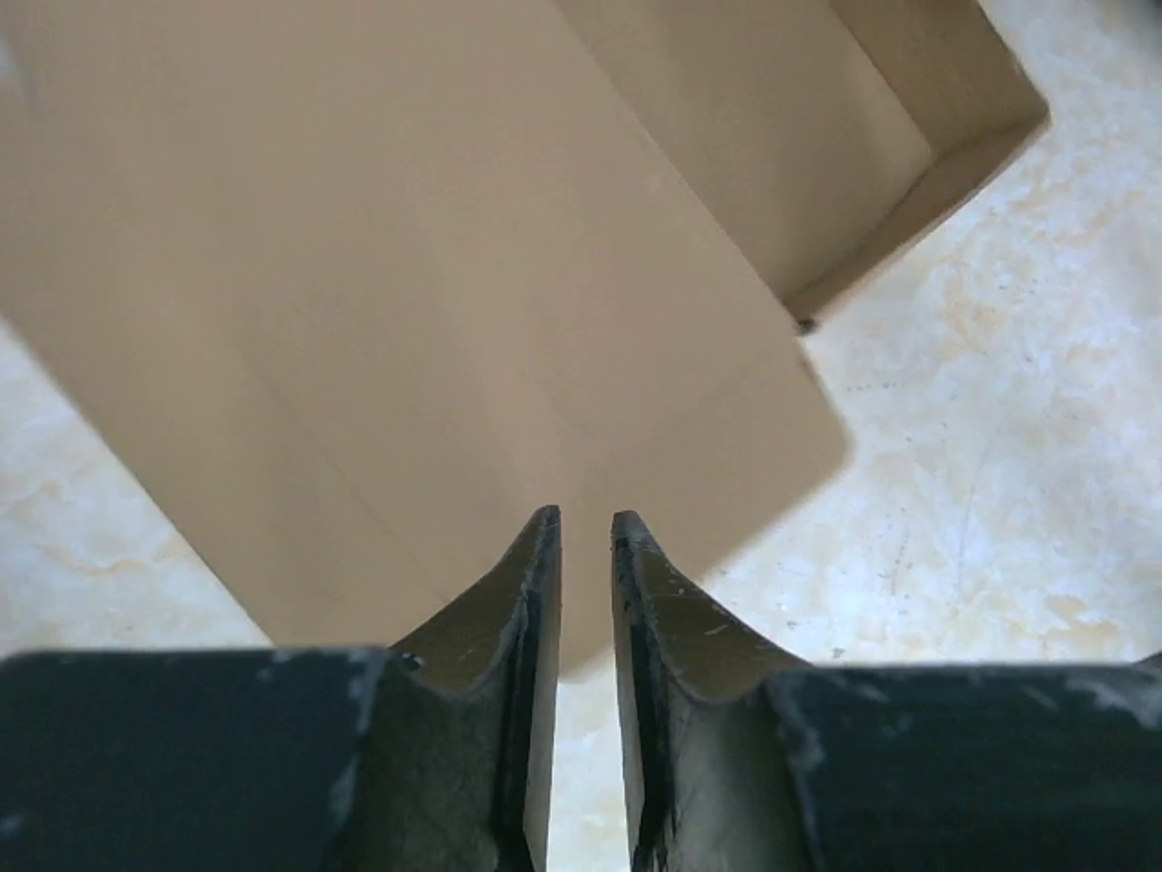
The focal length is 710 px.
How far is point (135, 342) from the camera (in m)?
0.271
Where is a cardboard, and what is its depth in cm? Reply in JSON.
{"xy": [365, 271], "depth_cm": 27.4}
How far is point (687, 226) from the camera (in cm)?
28.1
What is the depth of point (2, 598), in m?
0.251
